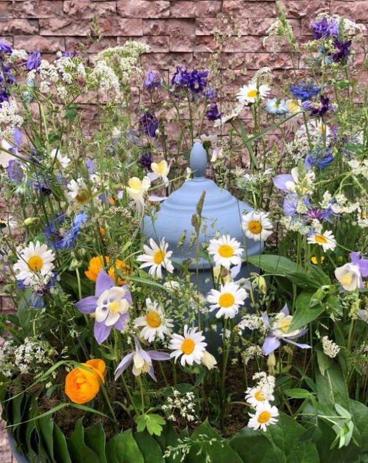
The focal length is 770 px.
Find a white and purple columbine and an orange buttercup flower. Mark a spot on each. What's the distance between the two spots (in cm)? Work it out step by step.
White and purple columbine: pixel (107, 306), depth ≈ 96.8 cm
Orange buttercup flower: pixel (85, 381), depth ≈ 101.3 cm
Difference in the image plane ≈ 10.9 cm
Depth difference = 101.3 - 96.8 = 4.5 cm
Total distance = √(difference in the image plane² + depth difference²) = √(10.9² + 4.5²) = 11.8 cm
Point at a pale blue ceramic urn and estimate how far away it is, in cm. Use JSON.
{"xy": [213, 221], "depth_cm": 115.2}
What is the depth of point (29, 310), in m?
1.136
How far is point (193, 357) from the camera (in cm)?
98.0
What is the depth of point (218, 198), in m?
1.227
